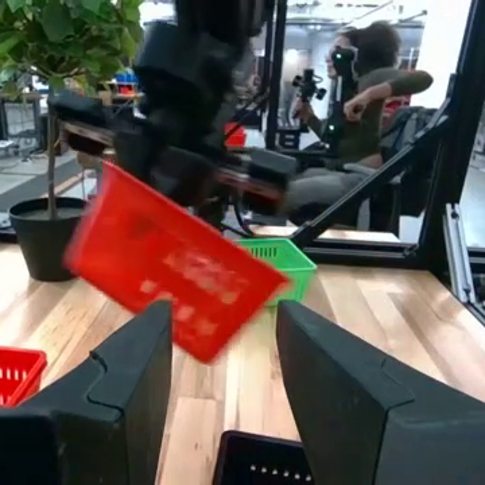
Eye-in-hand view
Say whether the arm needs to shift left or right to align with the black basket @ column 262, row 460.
right

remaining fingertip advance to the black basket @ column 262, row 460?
approx. 156 mm

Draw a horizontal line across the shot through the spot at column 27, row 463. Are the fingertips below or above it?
above

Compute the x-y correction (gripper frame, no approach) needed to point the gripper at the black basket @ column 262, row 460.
42 mm right, 208 mm down

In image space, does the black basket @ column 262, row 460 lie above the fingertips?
no

